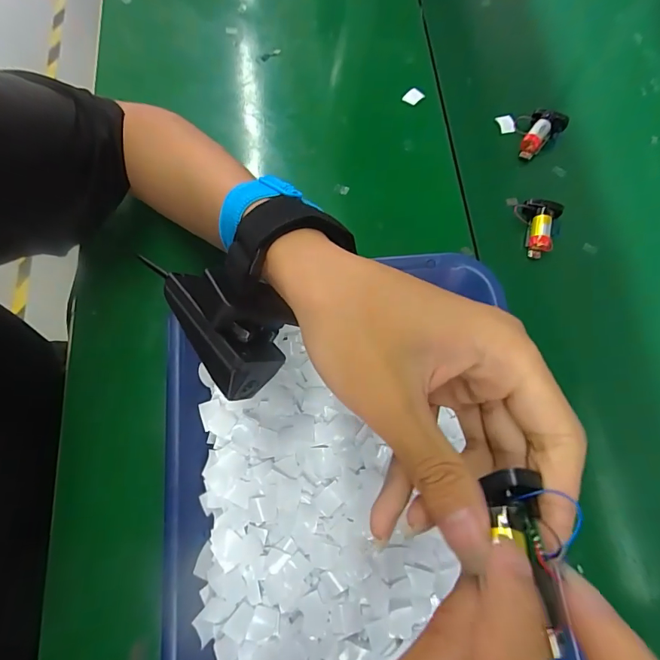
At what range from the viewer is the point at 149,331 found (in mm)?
342

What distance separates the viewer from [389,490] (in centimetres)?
16.8

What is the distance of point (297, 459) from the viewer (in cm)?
29.7

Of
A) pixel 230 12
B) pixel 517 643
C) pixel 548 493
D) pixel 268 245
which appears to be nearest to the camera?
pixel 517 643

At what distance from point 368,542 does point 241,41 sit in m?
0.47

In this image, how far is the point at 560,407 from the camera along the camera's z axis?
0.468 feet

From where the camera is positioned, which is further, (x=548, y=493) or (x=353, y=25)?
(x=353, y=25)

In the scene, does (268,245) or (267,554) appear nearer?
(268,245)

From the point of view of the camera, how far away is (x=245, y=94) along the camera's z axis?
1.358 feet

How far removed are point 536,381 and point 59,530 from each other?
1.135 feet

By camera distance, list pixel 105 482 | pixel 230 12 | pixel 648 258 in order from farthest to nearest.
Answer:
1. pixel 230 12
2. pixel 648 258
3. pixel 105 482

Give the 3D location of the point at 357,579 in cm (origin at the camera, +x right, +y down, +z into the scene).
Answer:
(1.8, 16.0, 26.9)

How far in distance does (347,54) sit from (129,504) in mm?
472

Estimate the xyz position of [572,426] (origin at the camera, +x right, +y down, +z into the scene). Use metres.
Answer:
(0.082, 0.033, 0.142)

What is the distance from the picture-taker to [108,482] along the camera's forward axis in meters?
0.33

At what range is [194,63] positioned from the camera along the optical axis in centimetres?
42.5

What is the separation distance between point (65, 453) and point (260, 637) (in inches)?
7.83

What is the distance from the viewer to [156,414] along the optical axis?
1.124 feet

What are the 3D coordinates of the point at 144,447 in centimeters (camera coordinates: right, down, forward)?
(-15.0, 9.5, 33.9)

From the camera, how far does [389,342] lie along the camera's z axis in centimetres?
14.7

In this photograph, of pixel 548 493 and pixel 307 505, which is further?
pixel 307 505

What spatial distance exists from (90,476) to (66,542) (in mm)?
47

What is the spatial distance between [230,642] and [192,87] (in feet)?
1.58
